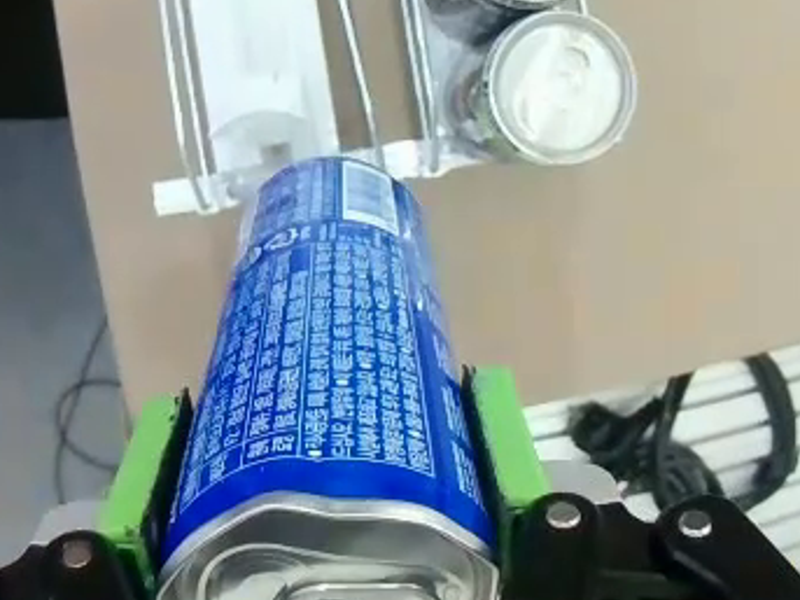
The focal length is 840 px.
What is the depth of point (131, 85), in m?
0.439
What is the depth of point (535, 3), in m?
0.288
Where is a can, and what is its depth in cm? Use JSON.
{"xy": [553, 92], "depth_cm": 28.7}
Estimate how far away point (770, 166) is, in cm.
42.7
